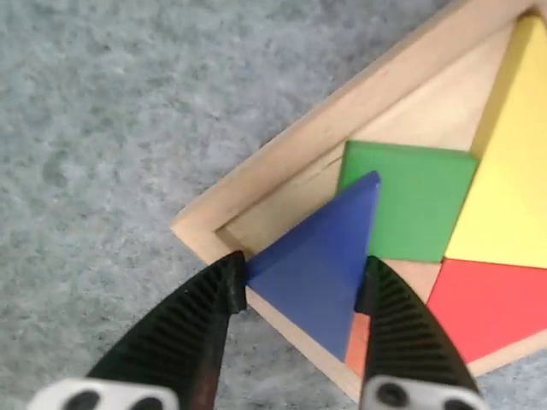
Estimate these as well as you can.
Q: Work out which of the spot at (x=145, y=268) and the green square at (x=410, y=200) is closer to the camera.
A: The green square at (x=410, y=200)
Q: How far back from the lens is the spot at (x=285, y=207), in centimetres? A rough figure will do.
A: 14 cm
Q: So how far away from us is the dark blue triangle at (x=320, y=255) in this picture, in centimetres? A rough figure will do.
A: 12 cm
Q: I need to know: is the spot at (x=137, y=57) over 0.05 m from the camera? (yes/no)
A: Yes
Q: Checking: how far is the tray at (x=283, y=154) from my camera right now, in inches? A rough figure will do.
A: 5 in
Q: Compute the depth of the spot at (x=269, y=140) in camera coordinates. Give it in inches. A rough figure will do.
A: 5 in
